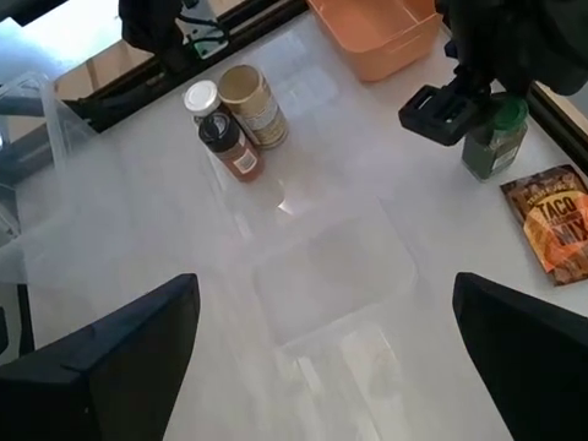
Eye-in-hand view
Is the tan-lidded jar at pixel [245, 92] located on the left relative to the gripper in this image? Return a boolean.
True
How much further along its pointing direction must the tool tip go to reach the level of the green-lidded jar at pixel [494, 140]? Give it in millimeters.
292 millimeters
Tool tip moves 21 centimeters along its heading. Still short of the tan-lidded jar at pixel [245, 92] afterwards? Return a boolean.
True
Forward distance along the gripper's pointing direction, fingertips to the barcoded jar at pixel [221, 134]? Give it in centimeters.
38 centimeters
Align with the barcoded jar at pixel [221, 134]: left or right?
Left
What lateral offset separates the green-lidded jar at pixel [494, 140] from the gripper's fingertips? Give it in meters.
0.18 meters to the right
